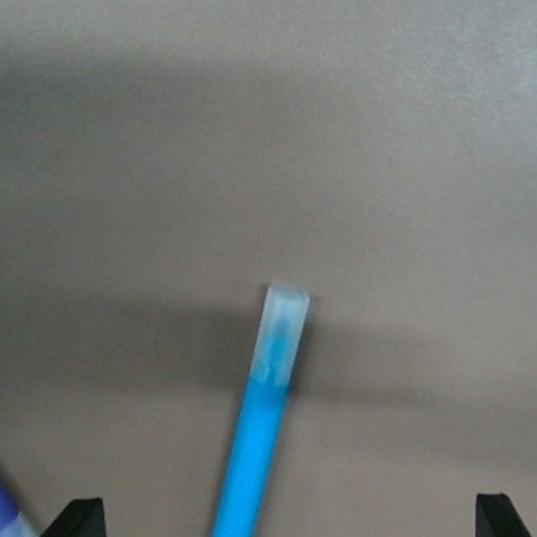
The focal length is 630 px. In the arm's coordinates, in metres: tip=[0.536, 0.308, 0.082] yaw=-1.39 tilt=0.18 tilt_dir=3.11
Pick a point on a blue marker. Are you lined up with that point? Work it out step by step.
Blue marker: at (284, 315)
Going straight down, the gripper lands at: (310, 373)
Offset right in the picture ≈ -0.008 m
Offset up in the picture ≈ 0.026 m
Picture right, in the arm's axes = (cos(yaw), sin(yaw)) = (cos(-1.39), sin(-1.39)) = (0.180, -0.984)
Picture up, in the arm's axes = (-sin(yaw), cos(yaw)) = (0.984, 0.180)
Move = offset right * picture right + offset up * picture up = -0.008 * (0.180, -0.984) + 0.026 * (0.984, 0.180) = (0.024, 0.013) m
New position = tip + move = (0.536, 0.308) + (0.024, 0.013) = (0.560, 0.321) m
Distance to move = sqrt(0.024^2 + 0.013^2) = 0.027 m
Lined up (within 0.02 m)? 0.027 >= 0.02, so no
